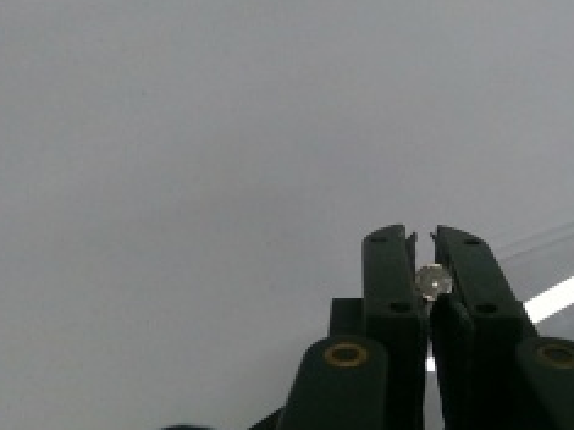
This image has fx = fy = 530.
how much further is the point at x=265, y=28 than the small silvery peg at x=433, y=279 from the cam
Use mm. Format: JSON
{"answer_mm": 86}

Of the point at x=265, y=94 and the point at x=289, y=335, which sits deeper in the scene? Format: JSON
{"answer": "point at x=265, y=94"}

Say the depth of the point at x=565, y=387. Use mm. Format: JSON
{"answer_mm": 60}

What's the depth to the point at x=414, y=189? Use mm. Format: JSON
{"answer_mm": 154}

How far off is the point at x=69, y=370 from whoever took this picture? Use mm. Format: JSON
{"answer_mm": 149}

